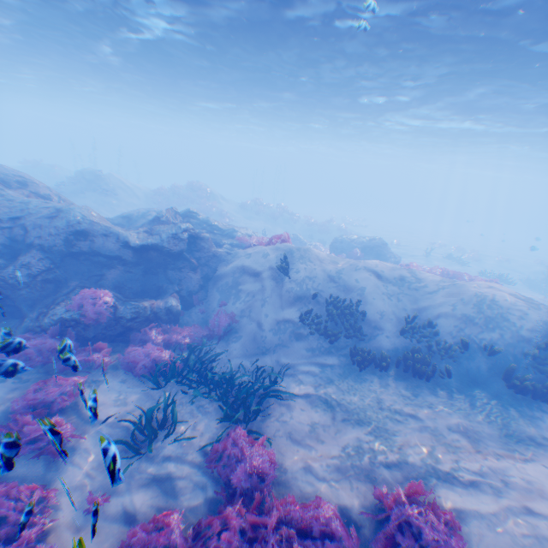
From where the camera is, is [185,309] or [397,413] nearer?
[397,413]

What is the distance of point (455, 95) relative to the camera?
1795 centimetres

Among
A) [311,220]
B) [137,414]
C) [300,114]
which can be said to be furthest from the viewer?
[311,220]

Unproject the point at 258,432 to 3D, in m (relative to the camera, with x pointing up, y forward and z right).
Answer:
(-4.07, 7.02, -0.41)

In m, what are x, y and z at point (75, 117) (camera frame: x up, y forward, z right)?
(35.61, 62.44, -45.17)

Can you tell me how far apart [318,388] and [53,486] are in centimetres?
685

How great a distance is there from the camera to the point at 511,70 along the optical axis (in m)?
13.6

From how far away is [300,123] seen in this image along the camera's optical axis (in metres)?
34.5

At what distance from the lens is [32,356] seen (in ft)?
24.5

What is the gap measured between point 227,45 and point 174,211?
31.6 feet

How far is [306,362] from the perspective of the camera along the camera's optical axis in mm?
10234

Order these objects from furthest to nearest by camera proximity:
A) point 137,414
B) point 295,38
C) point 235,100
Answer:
point 235,100 > point 295,38 > point 137,414

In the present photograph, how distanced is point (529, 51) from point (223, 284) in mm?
16722

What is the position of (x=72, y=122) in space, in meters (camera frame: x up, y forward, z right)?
(42.61, 77.25, -56.85)

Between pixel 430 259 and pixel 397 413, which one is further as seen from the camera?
pixel 430 259

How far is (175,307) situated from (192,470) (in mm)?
5969

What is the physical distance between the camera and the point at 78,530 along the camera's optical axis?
504 cm

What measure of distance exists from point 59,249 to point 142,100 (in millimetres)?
31701

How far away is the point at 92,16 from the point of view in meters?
13.8

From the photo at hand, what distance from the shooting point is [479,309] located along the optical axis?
10320 mm

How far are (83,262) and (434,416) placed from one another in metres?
12.8

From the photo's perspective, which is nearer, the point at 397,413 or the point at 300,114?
the point at 397,413

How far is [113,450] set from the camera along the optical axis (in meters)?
2.63
